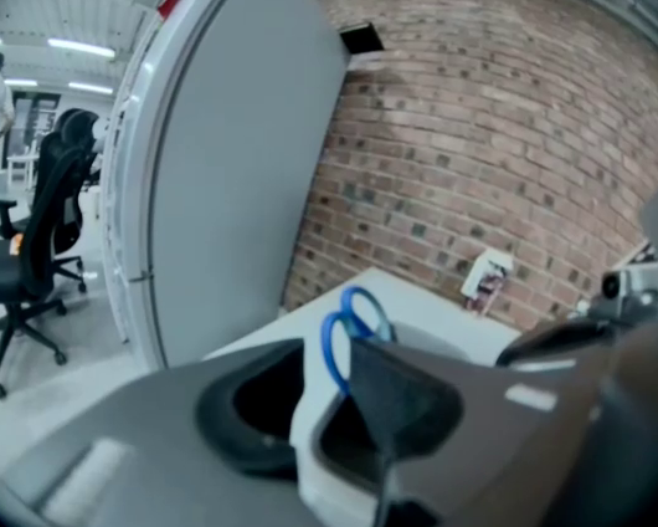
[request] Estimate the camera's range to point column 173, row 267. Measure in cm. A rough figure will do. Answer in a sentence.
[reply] Seen from the camera, point column 173, row 267 lies at a depth of 33 centimeters.
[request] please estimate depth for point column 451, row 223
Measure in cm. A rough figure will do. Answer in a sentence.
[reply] From the lens, point column 451, row 223 is about 50 centimeters away.
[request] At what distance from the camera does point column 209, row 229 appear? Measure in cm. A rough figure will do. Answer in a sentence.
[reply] Point column 209, row 229 sits 38 centimeters from the camera.
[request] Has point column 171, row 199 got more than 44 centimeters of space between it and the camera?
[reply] No.
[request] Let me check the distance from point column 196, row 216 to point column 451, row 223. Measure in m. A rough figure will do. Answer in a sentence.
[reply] Between point column 196, row 216 and point column 451, row 223, the distance is 0.67 meters.
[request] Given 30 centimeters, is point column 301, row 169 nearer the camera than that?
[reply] No.
